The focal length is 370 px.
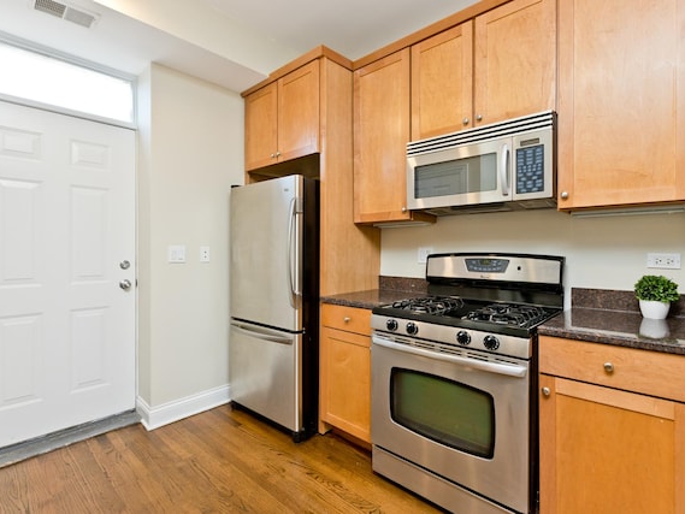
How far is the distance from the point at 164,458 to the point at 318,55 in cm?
263

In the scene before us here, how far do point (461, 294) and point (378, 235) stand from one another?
0.80 meters

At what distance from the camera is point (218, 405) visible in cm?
278

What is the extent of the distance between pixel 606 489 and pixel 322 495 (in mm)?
1192

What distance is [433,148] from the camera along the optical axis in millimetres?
2106

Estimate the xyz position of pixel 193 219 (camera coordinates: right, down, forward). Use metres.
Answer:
(-1.10, -0.27, 2.67)

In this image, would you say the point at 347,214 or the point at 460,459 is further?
the point at 347,214

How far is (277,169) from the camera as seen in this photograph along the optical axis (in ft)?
9.92

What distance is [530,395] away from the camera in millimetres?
1468

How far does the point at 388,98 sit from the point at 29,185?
227 cm

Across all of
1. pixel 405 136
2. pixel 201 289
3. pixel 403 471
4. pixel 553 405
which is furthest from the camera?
pixel 201 289

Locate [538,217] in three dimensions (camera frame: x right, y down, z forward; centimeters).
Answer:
(110, -22, 208)

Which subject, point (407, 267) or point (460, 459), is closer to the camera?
point (460, 459)

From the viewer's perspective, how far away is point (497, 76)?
190 cm

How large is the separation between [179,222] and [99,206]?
1.70 feet

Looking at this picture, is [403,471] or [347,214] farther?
[347,214]

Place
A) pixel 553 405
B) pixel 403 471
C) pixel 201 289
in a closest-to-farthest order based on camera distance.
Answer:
pixel 553 405
pixel 403 471
pixel 201 289

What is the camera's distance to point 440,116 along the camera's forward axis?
212cm

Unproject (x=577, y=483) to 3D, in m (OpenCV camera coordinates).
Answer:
(0.88, 0.85, 1.40)

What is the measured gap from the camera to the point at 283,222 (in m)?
2.31

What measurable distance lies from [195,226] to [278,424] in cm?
151

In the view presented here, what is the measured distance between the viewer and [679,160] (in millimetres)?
1464

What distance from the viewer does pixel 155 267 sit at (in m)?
2.46
